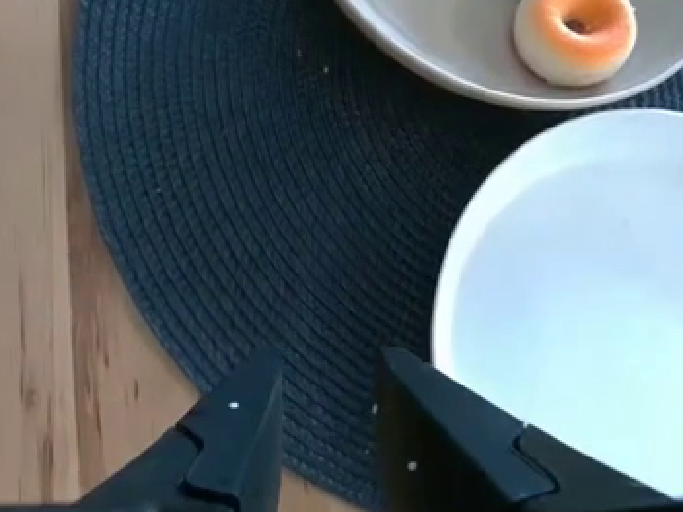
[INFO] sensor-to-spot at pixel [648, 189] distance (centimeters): 28.3
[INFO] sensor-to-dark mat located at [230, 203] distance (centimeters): 24.2
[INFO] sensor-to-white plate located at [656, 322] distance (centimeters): 27.2
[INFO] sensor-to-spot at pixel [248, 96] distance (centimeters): 25.2
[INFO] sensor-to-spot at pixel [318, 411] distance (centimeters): 23.4
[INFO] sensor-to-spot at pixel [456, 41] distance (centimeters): 27.0
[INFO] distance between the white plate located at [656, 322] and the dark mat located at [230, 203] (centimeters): 18.1
